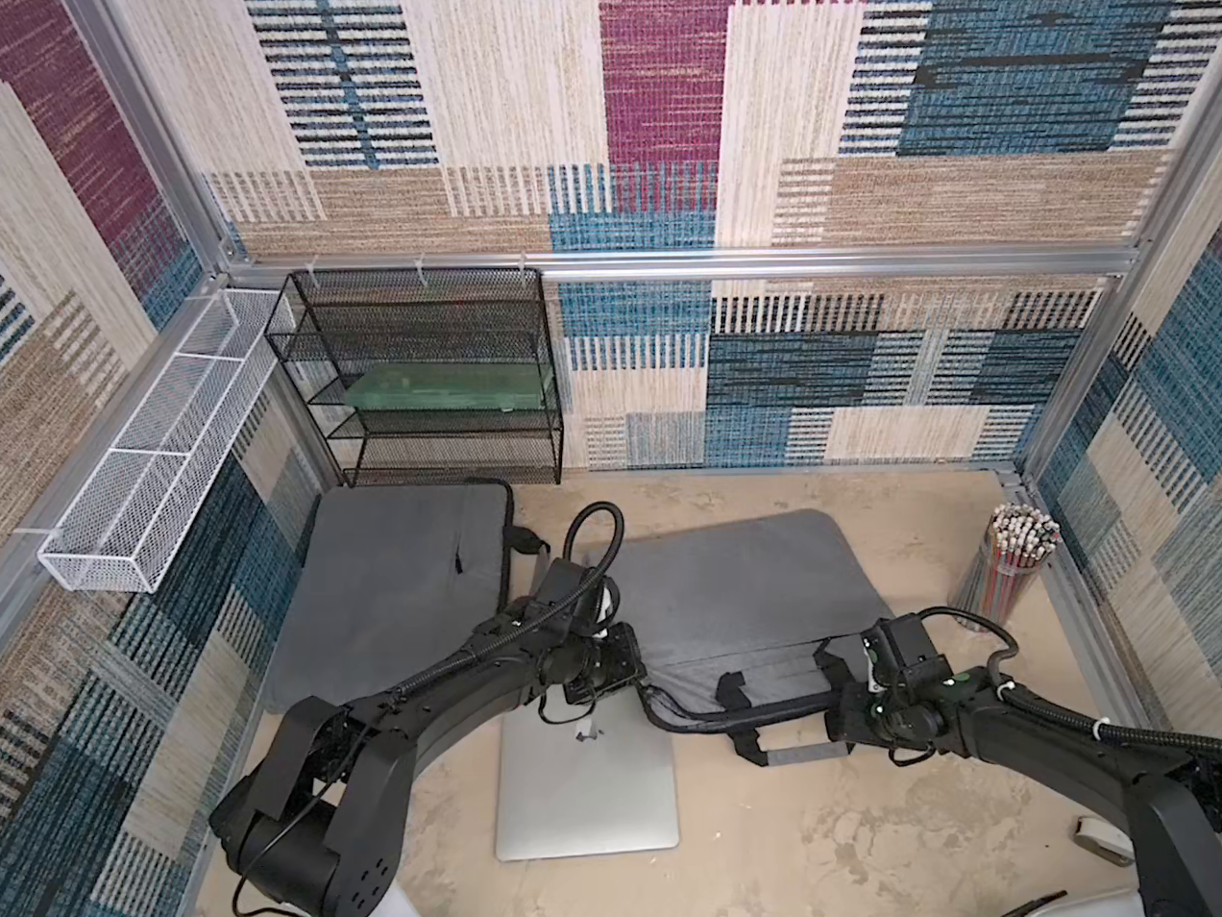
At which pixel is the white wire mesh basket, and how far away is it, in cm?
(112, 532), 71.2 cm
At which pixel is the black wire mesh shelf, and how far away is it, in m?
(411, 379), 0.997 m
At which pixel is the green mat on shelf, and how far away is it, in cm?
(378, 384), 100.7 cm
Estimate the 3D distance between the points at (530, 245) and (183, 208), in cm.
40.8
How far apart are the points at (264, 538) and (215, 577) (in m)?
0.13
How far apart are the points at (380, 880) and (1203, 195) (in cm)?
112.5
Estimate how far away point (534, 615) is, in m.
0.73
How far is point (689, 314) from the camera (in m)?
1.04
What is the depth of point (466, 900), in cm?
81.9
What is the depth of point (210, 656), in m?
0.93
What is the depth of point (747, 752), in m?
0.91
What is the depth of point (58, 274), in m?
0.70
